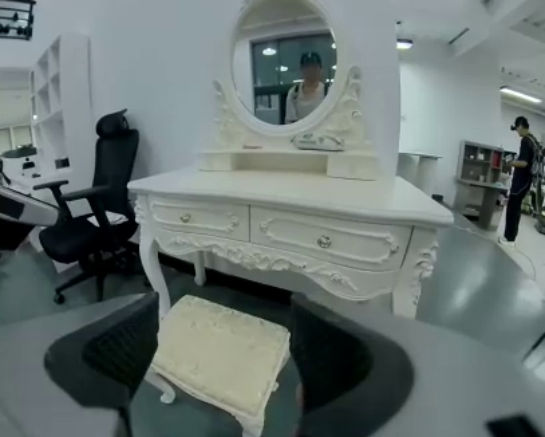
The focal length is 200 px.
closer to viewer point <64, 157> vs point <364, 188>: point <364, 188>
distance from camera to point <138, 199>: 64 centimeters
point <188, 286> ↔ the stool at <220, 357> distance: 88 centimeters
